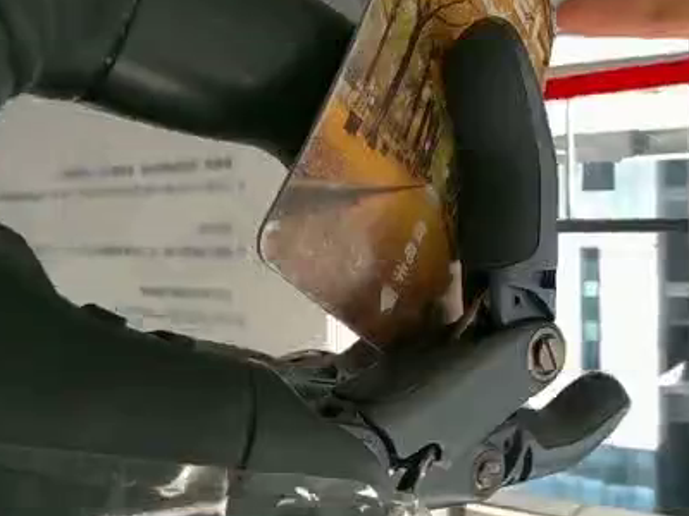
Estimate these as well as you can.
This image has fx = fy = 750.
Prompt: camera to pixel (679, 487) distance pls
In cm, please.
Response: Pixel (679, 487) sits about 367.1 cm away.

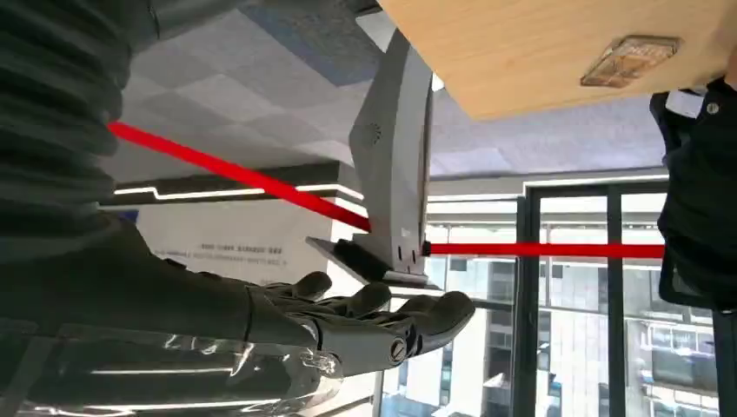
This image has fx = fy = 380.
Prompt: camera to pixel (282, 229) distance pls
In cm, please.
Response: Pixel (282, 229) sits about 393.5 cm away.

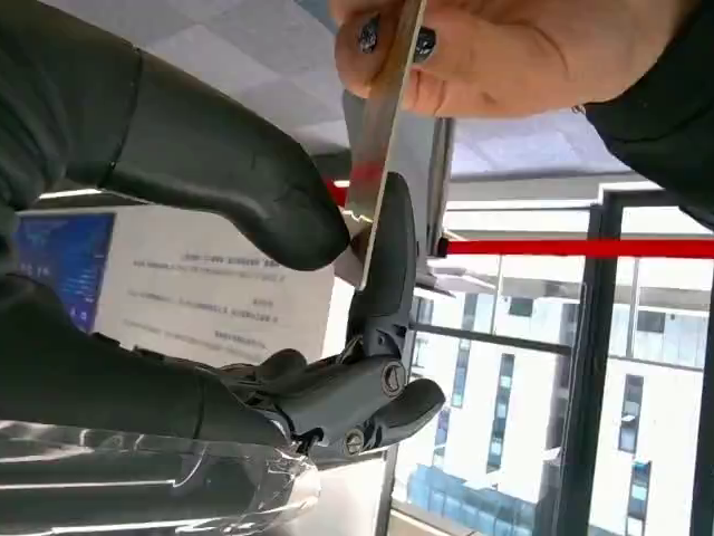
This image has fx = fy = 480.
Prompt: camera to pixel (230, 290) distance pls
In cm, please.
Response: Pixel (230, 290) sits about 426.4 cm away.

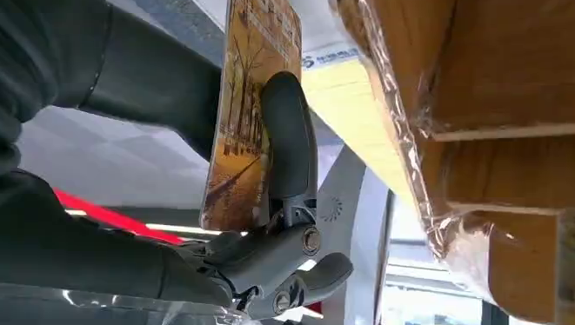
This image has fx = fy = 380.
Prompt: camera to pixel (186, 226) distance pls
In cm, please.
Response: Pixel (186, 226) sits about 473.7 cm away.

